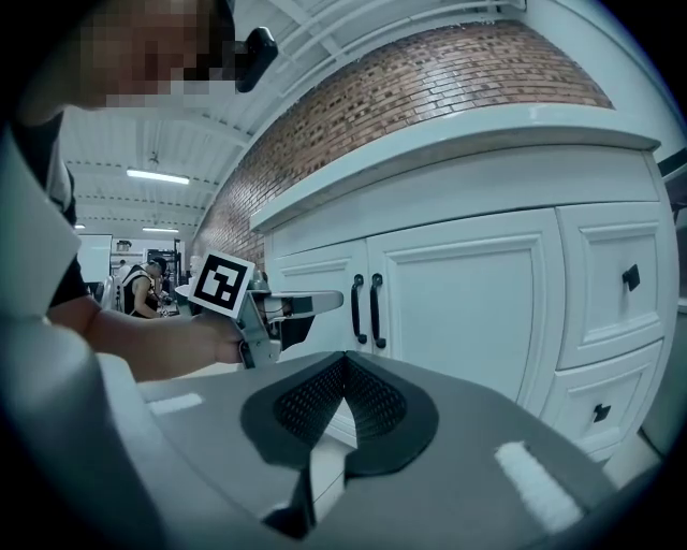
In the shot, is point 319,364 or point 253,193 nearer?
point 319,364

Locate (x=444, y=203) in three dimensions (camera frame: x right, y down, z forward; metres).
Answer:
(0.129, -0.090, 0.179)

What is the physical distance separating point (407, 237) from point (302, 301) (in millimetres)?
164

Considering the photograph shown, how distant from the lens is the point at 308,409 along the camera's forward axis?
0.225 feet

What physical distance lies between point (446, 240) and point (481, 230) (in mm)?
44

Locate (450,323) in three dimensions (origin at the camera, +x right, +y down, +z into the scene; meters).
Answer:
(0.133, 0.063, 0.178)

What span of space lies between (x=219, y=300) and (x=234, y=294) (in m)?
0.018

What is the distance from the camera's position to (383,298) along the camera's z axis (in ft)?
0.760

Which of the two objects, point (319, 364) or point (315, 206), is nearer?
point (319, 364)

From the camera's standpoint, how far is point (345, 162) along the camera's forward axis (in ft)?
0.746

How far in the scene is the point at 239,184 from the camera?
1723 mm

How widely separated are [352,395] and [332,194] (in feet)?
0.938

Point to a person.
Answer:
[139, 289]

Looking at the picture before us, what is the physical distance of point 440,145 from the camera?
15.4cm

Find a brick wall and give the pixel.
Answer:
[450, 70]

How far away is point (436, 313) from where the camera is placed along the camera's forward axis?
18.9 cm

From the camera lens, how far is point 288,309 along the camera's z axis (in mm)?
201

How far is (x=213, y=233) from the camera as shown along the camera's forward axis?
2489mm
